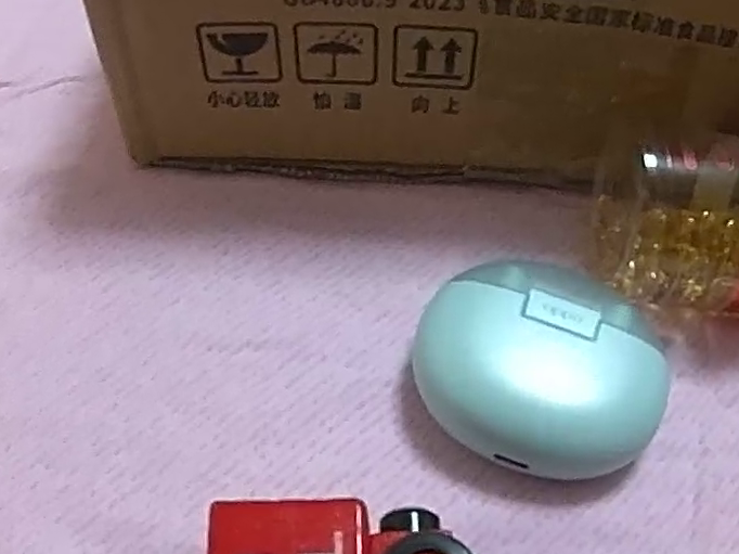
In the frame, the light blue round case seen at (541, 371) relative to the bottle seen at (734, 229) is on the left.
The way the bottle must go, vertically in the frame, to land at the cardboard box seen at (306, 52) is up.
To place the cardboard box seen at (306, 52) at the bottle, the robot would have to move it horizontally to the right in the image.
